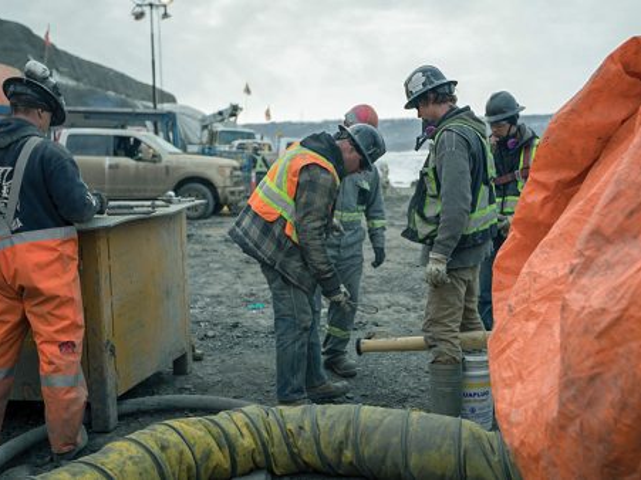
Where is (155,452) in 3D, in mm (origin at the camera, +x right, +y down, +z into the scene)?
(-704, 909, 2700)

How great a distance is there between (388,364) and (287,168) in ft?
7.01

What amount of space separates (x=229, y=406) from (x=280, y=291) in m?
0.75

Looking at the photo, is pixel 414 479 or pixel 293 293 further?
pixel 293 293

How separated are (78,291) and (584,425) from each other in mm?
2712

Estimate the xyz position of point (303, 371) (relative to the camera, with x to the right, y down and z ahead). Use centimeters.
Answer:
(-10, 78, 372)

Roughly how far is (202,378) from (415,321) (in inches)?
93.8

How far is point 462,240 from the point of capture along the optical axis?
3.49m

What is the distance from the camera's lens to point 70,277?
319cm

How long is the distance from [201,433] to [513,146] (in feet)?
10.9

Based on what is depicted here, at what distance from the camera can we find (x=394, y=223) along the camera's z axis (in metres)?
15.0

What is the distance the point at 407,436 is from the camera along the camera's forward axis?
2.80m

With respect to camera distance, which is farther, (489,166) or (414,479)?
(489,166)

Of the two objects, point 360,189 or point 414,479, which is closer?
point 414,479

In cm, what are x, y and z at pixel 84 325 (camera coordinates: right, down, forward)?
(-127, 46, 341)

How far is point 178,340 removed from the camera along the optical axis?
4.41m

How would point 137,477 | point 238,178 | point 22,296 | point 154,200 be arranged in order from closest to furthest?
point 137,477
point 22,296
point 154,200
point 238,178

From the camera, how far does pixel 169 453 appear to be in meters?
2.74

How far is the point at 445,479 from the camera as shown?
8.83ft

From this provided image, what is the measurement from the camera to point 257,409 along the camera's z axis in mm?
3100

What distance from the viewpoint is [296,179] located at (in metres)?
3.49

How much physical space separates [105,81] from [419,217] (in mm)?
42497

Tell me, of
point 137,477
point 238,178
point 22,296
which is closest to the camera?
point 137,477
